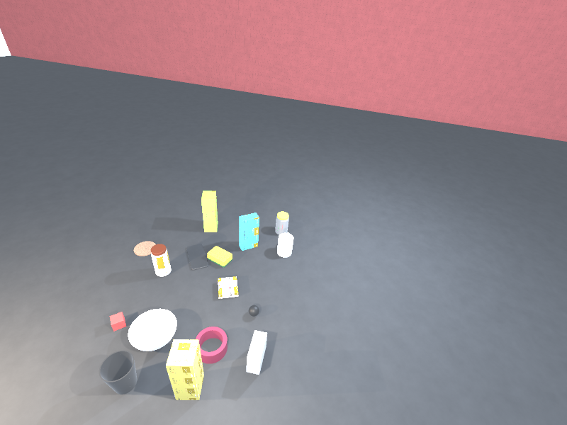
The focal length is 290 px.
Give me the direct distance from the mug located at (285, 247) to the cube located at (118, 321). Roughly is fine. Say it as you would aloud. six hundred ninety-nine millimetres
Give me the direct distance from the point at (135, 376) to the cup located at (118, 370). Roughly is fine. Say it as you would aloud. sixty-four millimetres
Give me the direct distance from the bowl located at (152, 329) to the point at (159, 327). Roughly is fine. Say it as you would aloud. twenty-one millimetres
Give me the direct distance from the point at (200, 363) to the point at (198, 223). Roughly is fine. Say it as you would aloud. seven hundred ninety-five millimetres
Give me the direct distance from the point at (418, 238) to the point at (364, 314). Roughly is fine. Say it as you would aloud. six hundred forty-six millimetres
